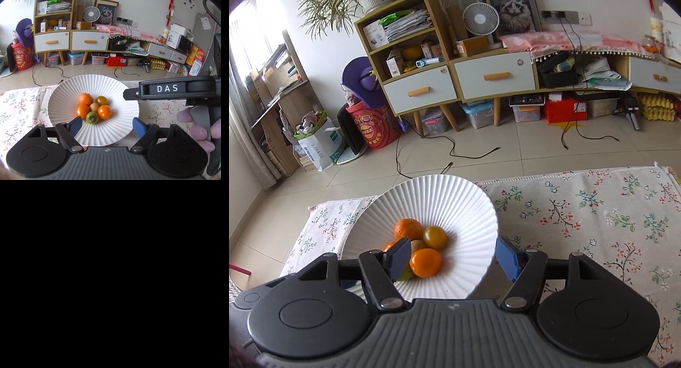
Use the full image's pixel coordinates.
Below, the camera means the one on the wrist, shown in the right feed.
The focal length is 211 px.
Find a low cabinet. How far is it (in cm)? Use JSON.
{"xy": [483, 76], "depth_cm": 87.1}
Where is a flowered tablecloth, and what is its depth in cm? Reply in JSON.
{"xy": [596, 227], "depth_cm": 21.5}
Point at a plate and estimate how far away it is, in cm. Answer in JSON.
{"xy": [455, 198], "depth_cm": 27.5}
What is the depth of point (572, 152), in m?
0.789
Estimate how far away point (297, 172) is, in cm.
164.6
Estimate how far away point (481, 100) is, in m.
1.035
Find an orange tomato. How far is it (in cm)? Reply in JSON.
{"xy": [426, 262], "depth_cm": 21.6}
